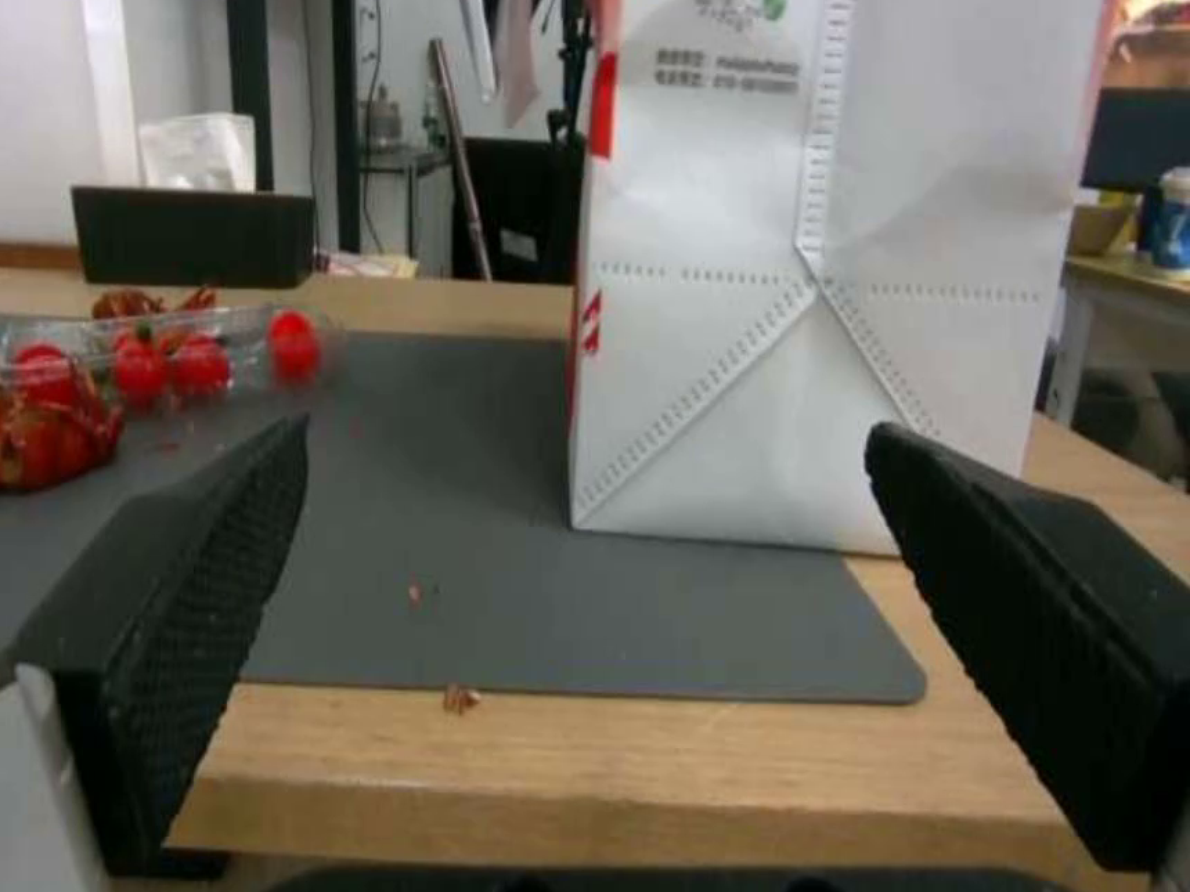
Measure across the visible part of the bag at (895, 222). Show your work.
True span ≈ 19.6 cm
Opposite edges: (583, 199), (1067, 235)
Apparent span = sqrt((1067 - 583)^2 + (235 - 199)^2) = 485 px
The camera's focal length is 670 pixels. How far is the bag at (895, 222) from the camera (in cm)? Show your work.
Depth = focal length * true span / apparent span = 670 * 19.6 / 485 = 27.1 cm
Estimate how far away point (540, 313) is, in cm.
69.8
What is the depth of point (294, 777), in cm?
18.9
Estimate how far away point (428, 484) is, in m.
0.349
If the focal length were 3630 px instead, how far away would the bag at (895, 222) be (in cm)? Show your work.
Depth = focal length * true span / apparent span = 3630 * 19.6 / 485 = 146.7 cm
